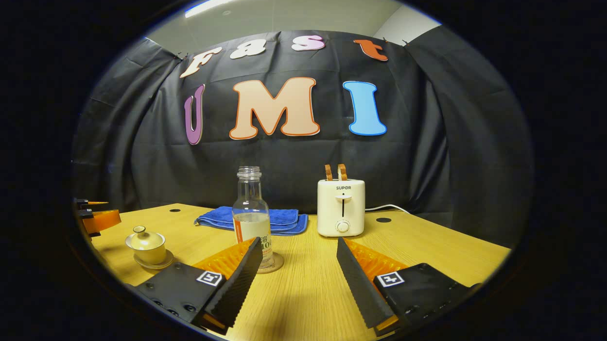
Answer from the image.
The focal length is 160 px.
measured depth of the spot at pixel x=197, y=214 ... 20.7 inches.
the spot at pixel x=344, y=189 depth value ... 14.2 inches.
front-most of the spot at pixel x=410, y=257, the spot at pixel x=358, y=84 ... The spot at pixel x=410, y=257.
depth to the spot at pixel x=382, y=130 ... 22.5 inches.
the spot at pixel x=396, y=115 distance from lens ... 22.0 inches.
